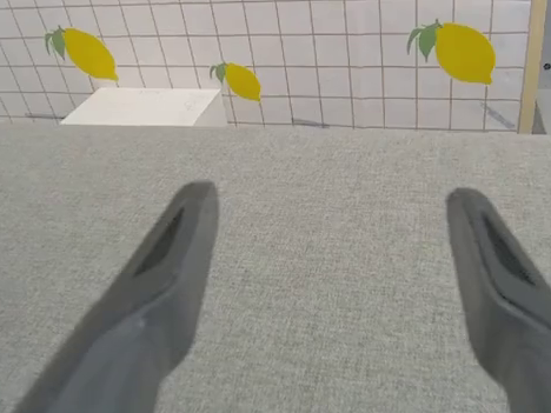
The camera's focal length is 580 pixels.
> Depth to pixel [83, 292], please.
248 millimetres from the camera.
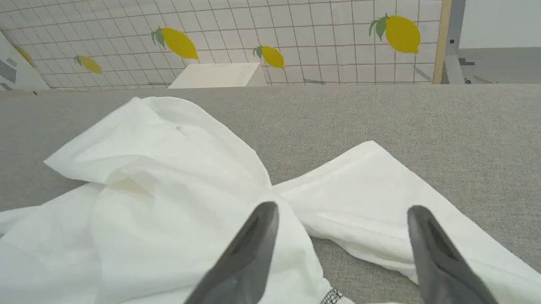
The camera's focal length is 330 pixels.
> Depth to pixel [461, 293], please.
67 millimetres from the camera.
